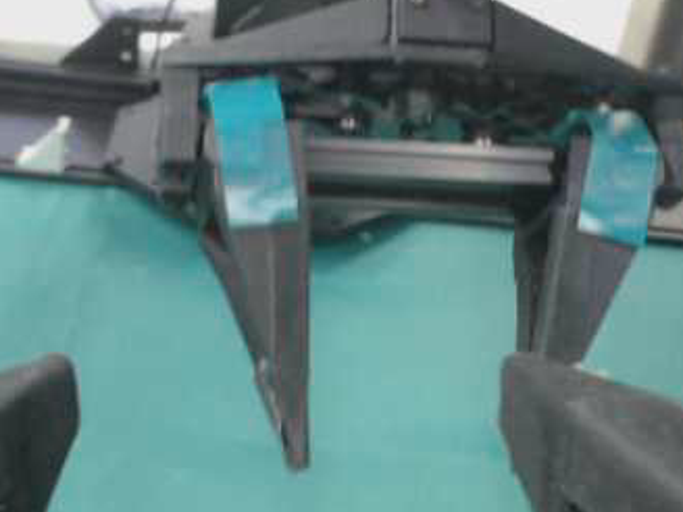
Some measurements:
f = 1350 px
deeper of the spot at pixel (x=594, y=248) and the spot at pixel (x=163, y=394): The spot at pixel (x=163, y=394).
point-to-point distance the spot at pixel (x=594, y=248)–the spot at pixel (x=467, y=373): 400 millimetres.
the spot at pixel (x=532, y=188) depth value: 328 millimetres.
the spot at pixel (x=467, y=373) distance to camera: 703 millimetres.
